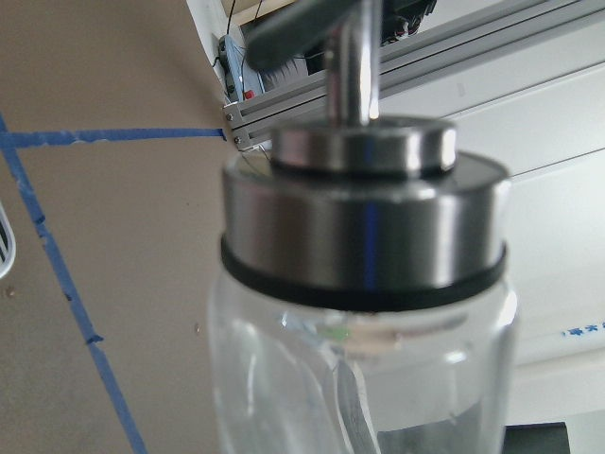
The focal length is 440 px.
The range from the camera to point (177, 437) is 31.9 cm.
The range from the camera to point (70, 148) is 30.0 cm.
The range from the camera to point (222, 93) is 62.5 cm.
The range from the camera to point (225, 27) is 113.9 cm.
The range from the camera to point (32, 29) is 29.8 cm.
